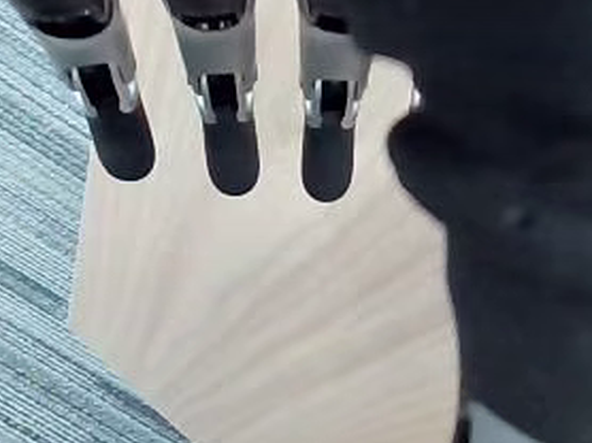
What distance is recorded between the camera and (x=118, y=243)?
30.9cm

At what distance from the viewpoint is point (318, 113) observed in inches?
6.39

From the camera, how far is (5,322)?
49.1 centimetres

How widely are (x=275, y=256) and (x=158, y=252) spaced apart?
7.7cm

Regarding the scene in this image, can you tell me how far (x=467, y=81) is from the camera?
0.05 meters

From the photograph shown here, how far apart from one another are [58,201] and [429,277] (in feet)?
1.43

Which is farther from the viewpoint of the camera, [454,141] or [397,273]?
[397,273]

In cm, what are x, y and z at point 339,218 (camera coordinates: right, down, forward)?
(1.4, -0.1, 19.9)

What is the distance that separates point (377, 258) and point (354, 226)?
0.01 metres

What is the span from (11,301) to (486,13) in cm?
51.7

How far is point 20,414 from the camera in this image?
18.22 inches

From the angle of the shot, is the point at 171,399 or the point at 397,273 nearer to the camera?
the point at 397,273

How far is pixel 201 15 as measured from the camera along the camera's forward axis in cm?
13.3

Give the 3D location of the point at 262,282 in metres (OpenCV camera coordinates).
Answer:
(-0.013, 0.024, 0.251)

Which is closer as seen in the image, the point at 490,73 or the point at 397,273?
the point at 490,73

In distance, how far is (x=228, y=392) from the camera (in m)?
0.34

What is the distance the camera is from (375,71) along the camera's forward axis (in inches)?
6.84

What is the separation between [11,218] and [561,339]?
0.55 meters

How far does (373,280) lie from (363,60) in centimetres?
8.1

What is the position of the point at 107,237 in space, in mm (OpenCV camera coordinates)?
(-90, 8, 313)

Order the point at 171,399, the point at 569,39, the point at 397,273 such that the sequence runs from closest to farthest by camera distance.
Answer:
the point at 569,39 → the point at 397,273 → the point at 171,399

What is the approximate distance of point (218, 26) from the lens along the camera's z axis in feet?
0.45

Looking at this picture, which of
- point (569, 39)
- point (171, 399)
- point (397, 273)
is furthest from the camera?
point (171, 399)
